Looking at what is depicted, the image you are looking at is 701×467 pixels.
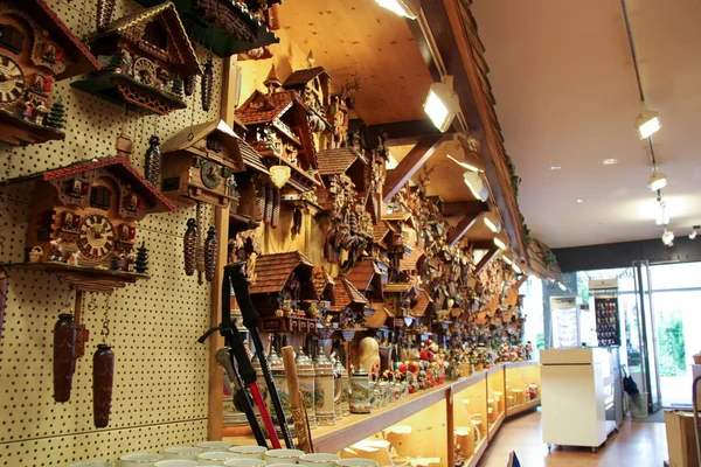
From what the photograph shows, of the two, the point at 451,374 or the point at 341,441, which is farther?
the point at 451,374

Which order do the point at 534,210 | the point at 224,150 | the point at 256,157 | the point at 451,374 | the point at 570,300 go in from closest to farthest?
the point at 224,150 < the point at 256,157 < the point at 451,374 < the point at 534,210 < the point at 570,300

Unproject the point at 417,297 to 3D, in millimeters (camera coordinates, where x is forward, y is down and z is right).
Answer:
(6031, 635, 669)

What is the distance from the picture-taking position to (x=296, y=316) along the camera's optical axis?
125 inches

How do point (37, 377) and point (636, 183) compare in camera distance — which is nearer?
point (37, 377)

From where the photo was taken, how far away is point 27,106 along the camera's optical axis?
142 centimetres

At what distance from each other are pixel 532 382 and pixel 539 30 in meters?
9.59

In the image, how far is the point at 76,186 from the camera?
1552mm

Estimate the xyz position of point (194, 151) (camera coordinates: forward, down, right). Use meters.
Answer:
(2.01, -0.27, -0.52)

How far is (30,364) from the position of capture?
1555mm

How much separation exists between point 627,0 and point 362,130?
7.04ft

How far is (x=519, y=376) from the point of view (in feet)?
38.5

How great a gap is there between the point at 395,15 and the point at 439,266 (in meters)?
4.76

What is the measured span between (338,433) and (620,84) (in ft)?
14.8

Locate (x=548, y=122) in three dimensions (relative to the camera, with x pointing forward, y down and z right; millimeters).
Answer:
(6559, -1209, 2146)

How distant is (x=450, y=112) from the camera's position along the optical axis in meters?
3.99

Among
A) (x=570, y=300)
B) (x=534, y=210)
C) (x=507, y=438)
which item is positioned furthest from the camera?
(x=570, y=300)

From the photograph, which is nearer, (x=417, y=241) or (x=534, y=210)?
(x=417, y=241)

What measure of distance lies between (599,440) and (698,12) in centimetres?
537

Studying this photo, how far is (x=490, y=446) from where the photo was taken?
7867 millimetres

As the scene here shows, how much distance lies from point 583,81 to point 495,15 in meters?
1.51

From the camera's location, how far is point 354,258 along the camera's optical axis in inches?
180

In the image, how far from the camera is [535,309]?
53.5 ft
